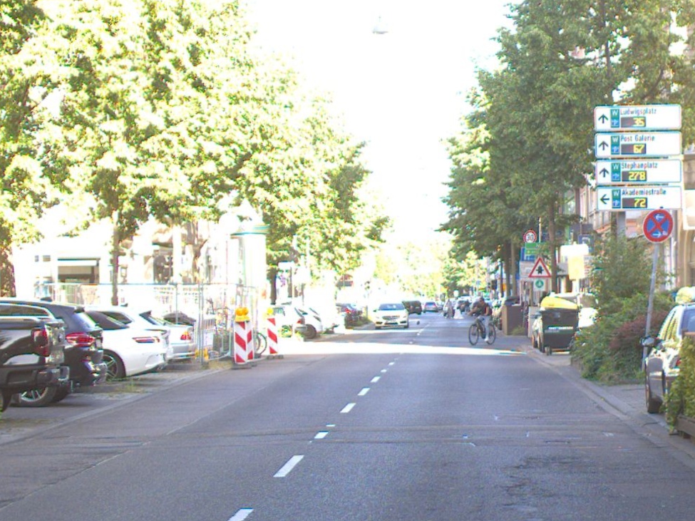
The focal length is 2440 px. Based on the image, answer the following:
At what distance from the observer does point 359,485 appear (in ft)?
64.6

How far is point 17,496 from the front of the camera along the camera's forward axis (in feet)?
65.4

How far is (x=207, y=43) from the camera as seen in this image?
39594 mm

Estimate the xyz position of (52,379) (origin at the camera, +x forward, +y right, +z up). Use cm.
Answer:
(3254, -391, -157)

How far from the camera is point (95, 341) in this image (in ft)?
123

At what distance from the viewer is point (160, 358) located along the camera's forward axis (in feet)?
150

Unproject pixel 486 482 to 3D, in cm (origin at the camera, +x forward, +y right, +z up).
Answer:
(2013, 115, -183)

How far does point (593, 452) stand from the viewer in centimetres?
2434

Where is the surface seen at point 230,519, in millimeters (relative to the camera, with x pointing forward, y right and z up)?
(16658, -798, -1756)

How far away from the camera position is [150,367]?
45735mm

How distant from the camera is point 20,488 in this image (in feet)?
68.2

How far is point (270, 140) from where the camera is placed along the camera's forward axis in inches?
2674
